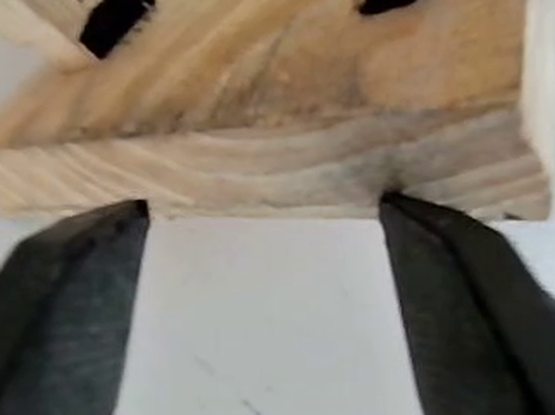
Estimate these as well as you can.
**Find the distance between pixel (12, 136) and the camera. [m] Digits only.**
0.130

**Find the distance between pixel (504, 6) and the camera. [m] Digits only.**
0.087

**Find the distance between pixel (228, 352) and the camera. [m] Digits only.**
0.149

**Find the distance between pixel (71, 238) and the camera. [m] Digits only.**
0.073

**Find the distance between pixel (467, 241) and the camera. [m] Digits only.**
0.073

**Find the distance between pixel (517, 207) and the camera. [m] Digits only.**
0.090

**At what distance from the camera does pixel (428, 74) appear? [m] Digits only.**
0.084

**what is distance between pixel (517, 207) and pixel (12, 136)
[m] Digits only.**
0.117

